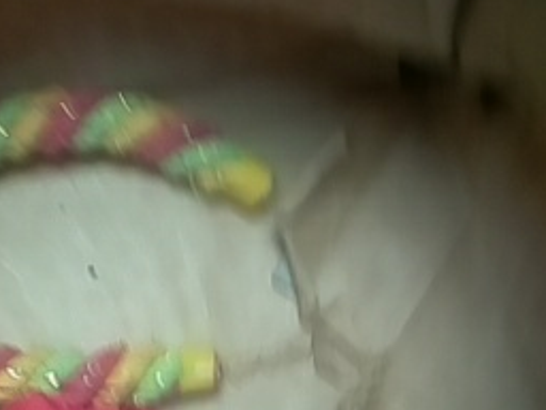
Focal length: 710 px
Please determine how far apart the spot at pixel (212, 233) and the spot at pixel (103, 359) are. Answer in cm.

About 4.8 cm

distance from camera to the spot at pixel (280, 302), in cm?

About 20.2 cm

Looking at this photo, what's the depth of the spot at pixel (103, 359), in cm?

About 18.2 cm

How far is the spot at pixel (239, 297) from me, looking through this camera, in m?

About 0.201 m

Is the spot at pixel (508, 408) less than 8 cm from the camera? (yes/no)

No

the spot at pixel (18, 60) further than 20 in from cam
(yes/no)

No

